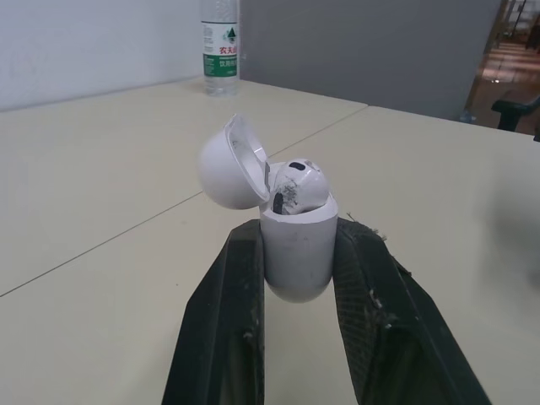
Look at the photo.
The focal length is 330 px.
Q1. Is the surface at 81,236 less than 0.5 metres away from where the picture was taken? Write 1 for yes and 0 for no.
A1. 1

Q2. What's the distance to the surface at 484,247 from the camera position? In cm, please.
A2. about 24.9 centimetres

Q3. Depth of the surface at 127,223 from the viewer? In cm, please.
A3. about 26.0 centimetres

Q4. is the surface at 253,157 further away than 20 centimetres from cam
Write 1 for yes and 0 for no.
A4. 0

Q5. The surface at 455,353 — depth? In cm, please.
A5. about 5.7 centimetres

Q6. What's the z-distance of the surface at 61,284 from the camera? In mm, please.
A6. about 202 millimetres

